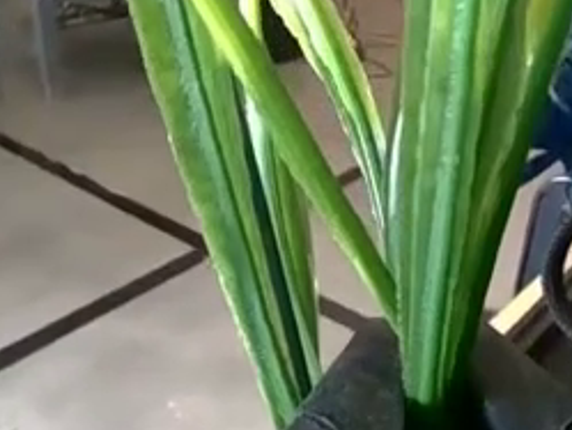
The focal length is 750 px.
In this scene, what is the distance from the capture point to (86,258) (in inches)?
88.65

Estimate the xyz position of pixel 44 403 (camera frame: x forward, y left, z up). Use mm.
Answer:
(1717, 538, -425)

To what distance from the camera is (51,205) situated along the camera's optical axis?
8.271 ft

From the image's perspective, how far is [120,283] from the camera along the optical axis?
2.129m

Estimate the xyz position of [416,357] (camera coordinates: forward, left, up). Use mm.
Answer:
(85, -15, -16)

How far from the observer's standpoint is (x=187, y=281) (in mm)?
2137

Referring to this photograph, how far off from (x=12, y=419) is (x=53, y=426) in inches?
3.77

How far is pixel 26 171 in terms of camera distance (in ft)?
8.999

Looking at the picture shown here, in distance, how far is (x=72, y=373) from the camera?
70.92 inches

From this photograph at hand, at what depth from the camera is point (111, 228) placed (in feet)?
7.878

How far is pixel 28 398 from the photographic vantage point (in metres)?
1.733

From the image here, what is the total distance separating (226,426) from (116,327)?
47.2 cm

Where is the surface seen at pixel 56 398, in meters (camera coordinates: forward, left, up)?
(1.731, 0.516, -0.418)

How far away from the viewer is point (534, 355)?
0.500 meters
